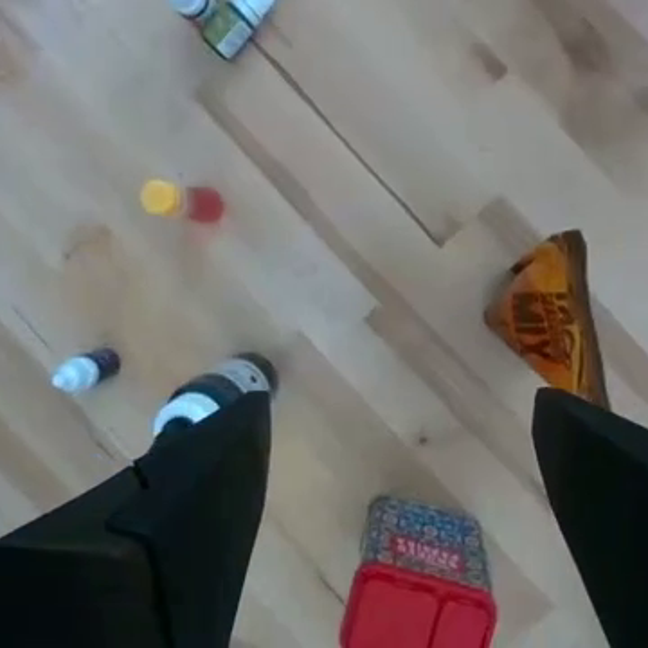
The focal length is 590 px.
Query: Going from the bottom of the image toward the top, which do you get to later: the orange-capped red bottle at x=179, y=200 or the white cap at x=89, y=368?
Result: the orange-capped red bottle
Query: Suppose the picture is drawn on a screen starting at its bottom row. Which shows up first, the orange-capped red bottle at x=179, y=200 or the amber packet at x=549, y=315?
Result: the amber packet
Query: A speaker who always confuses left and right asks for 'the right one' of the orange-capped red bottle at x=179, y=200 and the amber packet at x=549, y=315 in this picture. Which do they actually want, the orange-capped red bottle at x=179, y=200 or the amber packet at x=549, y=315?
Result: the orange-capped red bottle
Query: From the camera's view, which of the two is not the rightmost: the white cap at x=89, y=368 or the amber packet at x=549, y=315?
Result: the white cap
